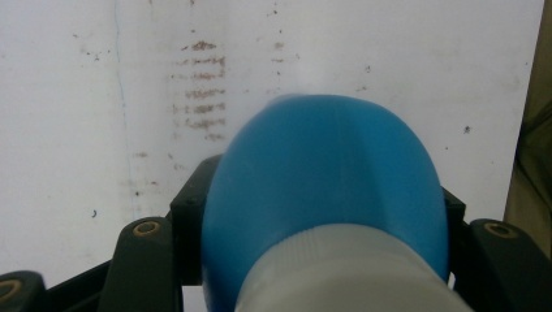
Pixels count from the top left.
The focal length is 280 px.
**Question:** In terms of distance to the camera, which is greater: the spot at pixel <535, 228> or the spot at pixel <91, 220>?
**Answer:** The spot at pixel <535, 228>

**Question:** Give me the range from the camera to the spot at pixel <533, 221>.
**Answer:** Roughly 33.7 cm

**Question:** Depth of the spot at pixel <470, 94> from the viewer?
**Answer:** Roughly 20.8 cm

**Question:** Along the viewing direction, how far away is the spot at pixel <206, 125>?
**Answer:** Roughly 21.3 cm

**Question:** Estimate, in the real 3D scene, the distance from the spot at pixel <470, 94> to the spot at pixel <91, 220>.
**Answer:** Roughly 31.1 cm

**Question:** For this image, determine the depth of the spot at pixel <521, 52>.
**Answer:** Roughly 20.2 cm

